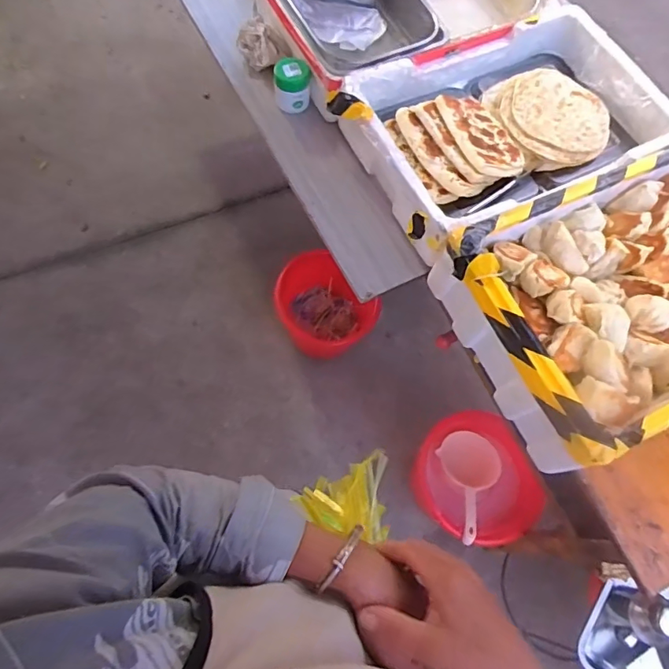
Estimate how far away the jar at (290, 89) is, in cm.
103.1
